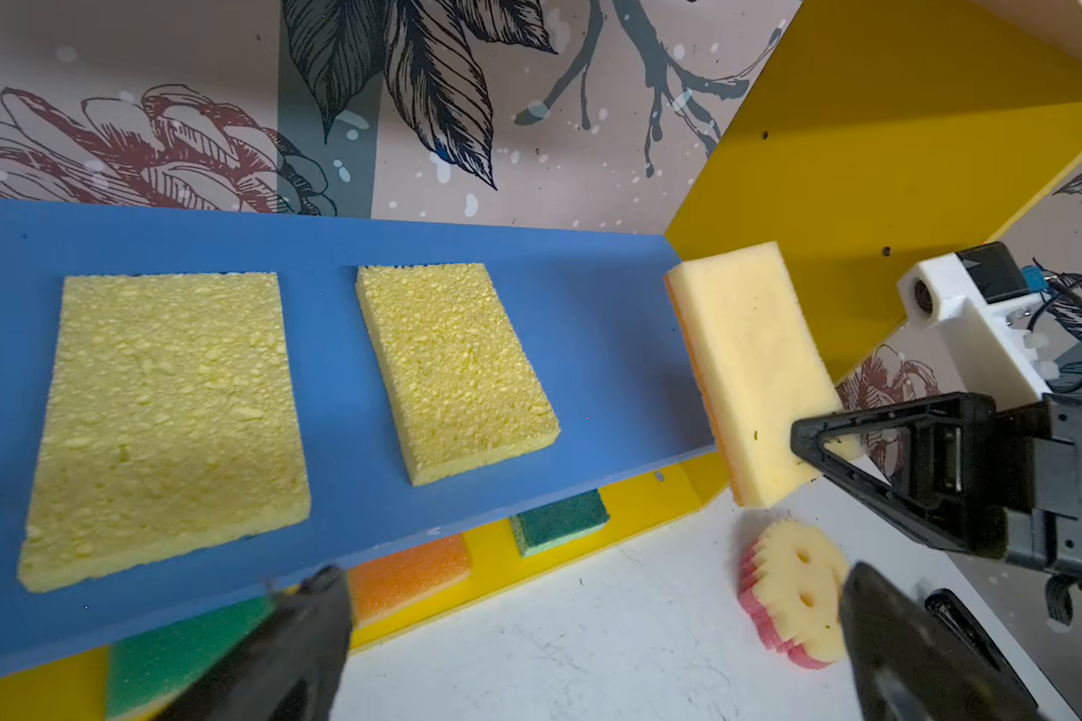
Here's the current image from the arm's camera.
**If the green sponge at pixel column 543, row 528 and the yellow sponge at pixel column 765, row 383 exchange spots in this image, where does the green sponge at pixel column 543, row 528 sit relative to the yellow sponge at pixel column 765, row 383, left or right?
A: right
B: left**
A

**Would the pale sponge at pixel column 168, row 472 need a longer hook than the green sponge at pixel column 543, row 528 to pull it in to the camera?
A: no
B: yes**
A

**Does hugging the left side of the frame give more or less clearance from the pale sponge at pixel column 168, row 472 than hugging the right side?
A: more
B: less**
B

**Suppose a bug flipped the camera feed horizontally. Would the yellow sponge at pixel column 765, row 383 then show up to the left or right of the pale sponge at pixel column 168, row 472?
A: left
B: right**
A

